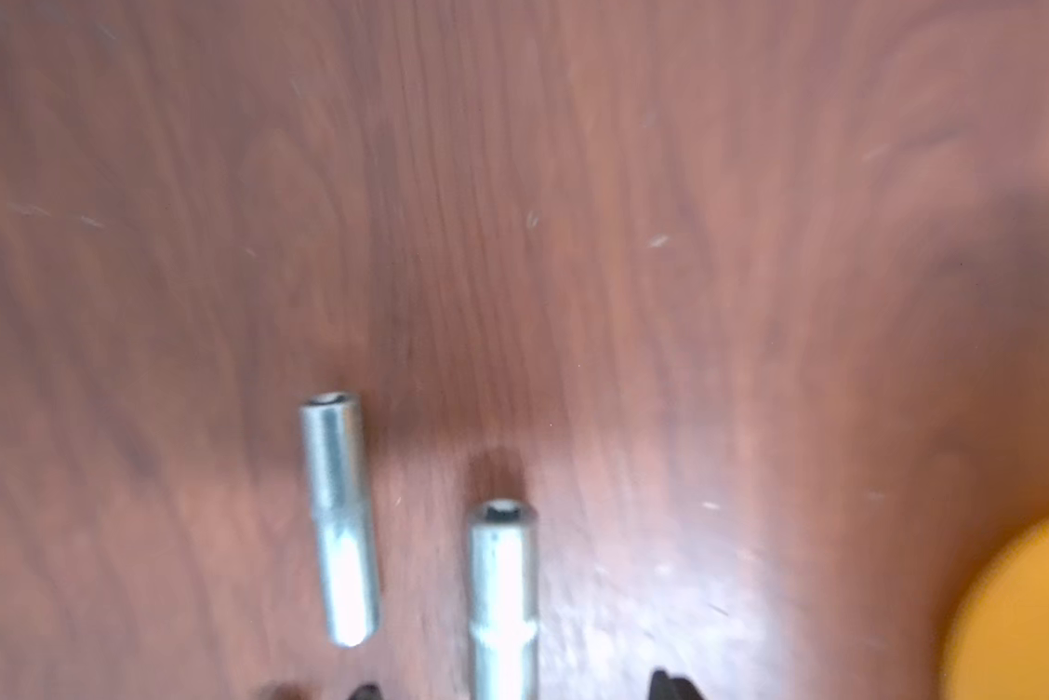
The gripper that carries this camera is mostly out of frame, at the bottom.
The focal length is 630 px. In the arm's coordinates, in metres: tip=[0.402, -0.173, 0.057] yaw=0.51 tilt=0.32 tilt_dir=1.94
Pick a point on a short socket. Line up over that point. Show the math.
Short socket: at (501, 536)
Spot straight below the gripper: (526, 579)
Gap right in the image: about -0.005 m
Gap up in the image: about 0.009 m
Image right, in the arm's axes = (cos(yaw), sin(yaw)) = (cos(0.51), sin(0.51)) = (0.873, 0.488)
Image up, in the arm's axes = (-sin(yaw), cos(yaw)) = (-0.488, 0.873)
Move = gap right * image right + gap up * image up = -0.005 * (0.873, 0.488) + 0.009 * (-0.488, 0.873) = (-0.009, 0.005) m
Goal = tip + move = (0.402, -0.173) + (-0.009, 0.005) = (0.393, -0.168) m
Distance to move = sqrt((-0.009)^2 + 0.005^2) = 0.010 m
Already lined up (within 0.02 m)? 0.010 < 0.02, so yes
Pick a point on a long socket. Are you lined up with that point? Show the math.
Long socket: at (334, 412)
Spot straight below the gripper: (526, 579)
Gap right in the image: about -0.037 m
Gap up in the image: about 0.032 m
Image right, in the arm's axes = (cos(yaw), sin(yaw)) = (cos(0.51), sin(0.51)) = (0.873, 0.488)
Image up, in the arm's axes = (-sin(yaw), cos(yaw)) = (-0.488, 0.873)
Move = gap right * image right + gap up * image up = -0.037 * (0.873, 0.488) + 0.032 * (-0.488, 0.873) = (-0.048, 0.010) m
Goal = tip + move = (0.402, -0.173) + (-0.048, 0.010) = (0.354, -0.163) m
Distance to move = sqrt((-0.048)^2 + 0.010^2) = 0.049 m
Lined up (within 0.02 m)? 0.049 >= 0.02, so no
